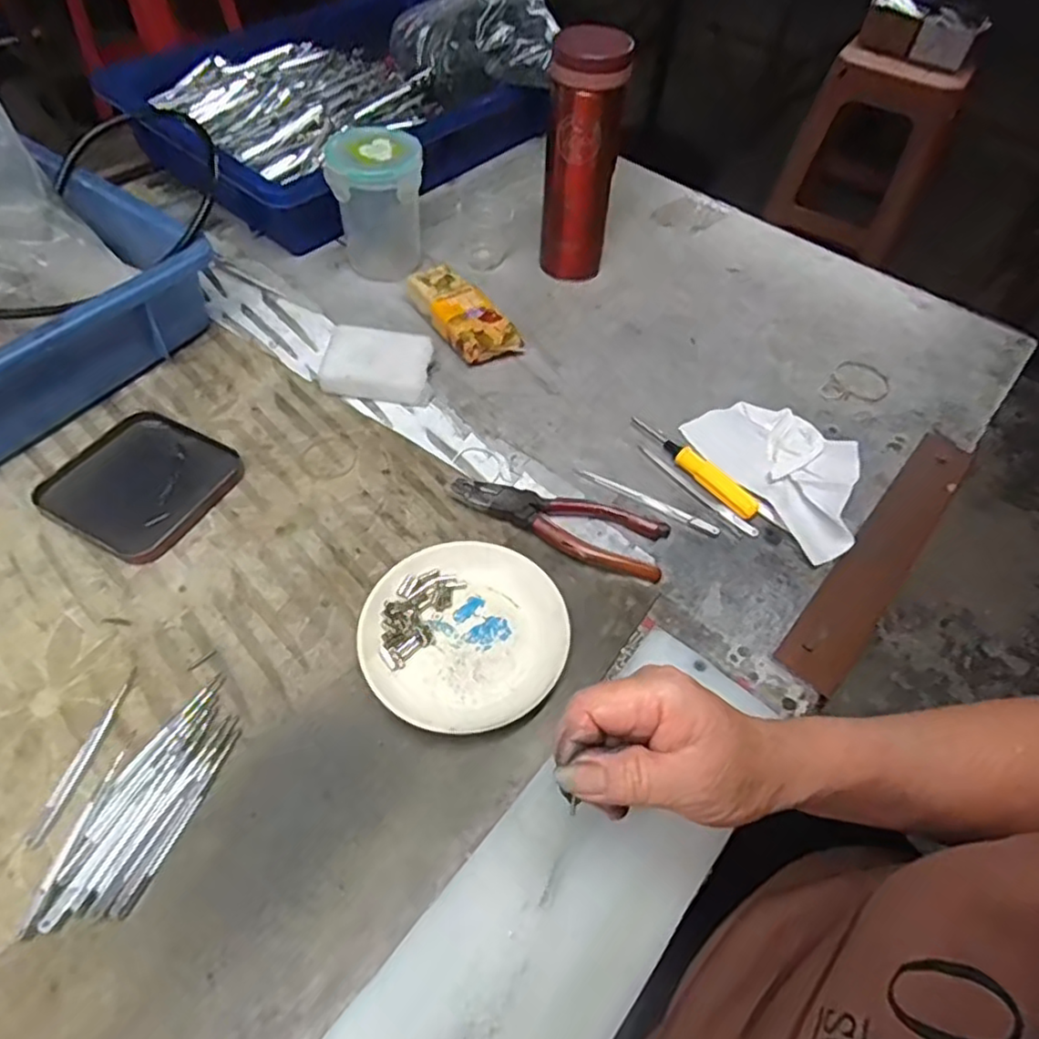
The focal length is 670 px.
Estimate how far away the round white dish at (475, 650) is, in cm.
39.3
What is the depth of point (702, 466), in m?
0.488
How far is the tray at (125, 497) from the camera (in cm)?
46.2
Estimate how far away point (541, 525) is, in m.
0.449
